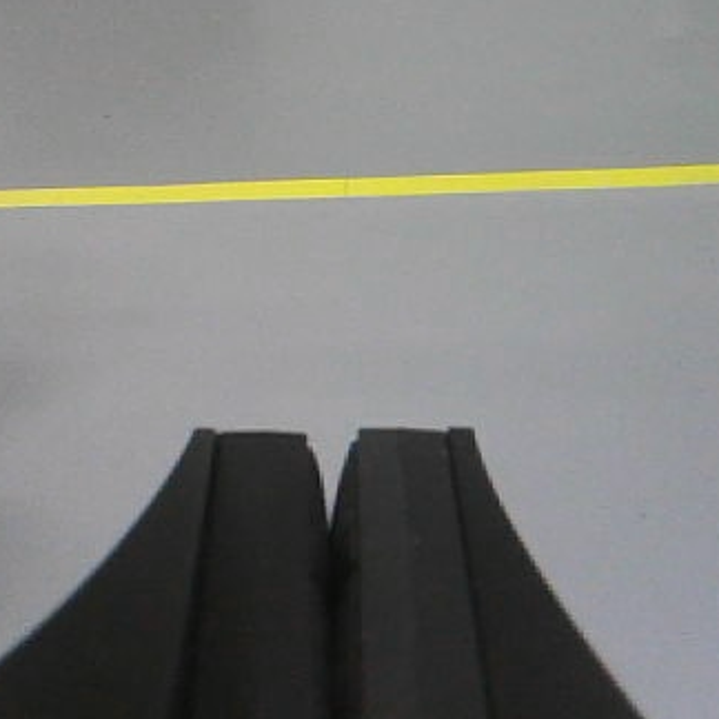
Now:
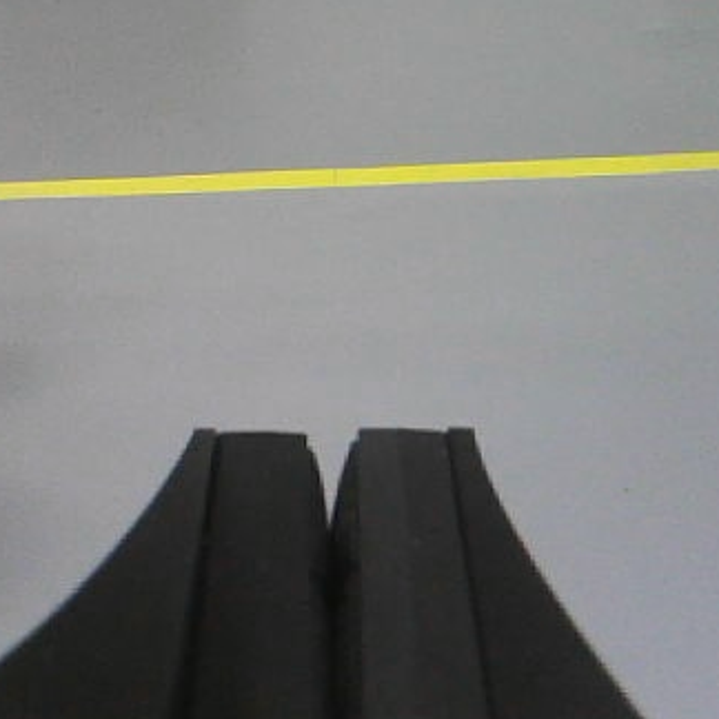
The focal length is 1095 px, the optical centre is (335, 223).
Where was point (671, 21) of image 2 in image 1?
[689, 28]
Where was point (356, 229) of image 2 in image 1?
[367, 241]
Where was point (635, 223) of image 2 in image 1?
[653, 236]
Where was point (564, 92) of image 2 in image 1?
[580, 101]
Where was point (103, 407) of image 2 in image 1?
[109, 422]
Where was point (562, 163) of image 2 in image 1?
[578, 174]
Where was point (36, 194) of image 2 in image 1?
[44, 201]
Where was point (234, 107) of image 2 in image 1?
[244, 114]
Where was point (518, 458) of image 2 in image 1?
[532, 480]
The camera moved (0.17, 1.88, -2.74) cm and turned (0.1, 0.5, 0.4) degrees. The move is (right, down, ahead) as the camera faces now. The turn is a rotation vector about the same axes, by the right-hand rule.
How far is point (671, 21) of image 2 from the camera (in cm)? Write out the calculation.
Match in image 1: (689, 28)
Lens distortion: small
Corrected for the turn = (689, 28) rotated by (-0.1, -0.5, -0.4) degrees = (677, 28)
Disparity in y = 28 - 21 = 7 px, too small to triangulate
Estimated depth ≈ 218.3 cm
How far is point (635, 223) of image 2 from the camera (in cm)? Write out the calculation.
Match in image 1: (653, 236)
Lens distortion: small
Corrected for the turn = (653, 236) rotated by (-0.1, -0.5, -0.4) degrees = (643, 236)
Disparity in y = 236 - 223 = 13 px
Pixels from centre = 236 - 223 = 13 px
Depth = (focal length × move down - pixels from centre × move ahead) / disparity = (1095 × 1.88 - 13 × (-2.74)) / 13 = (2058.6 - (-35.62)) / 13 = 2094.22 / 13 = 161.1 cm
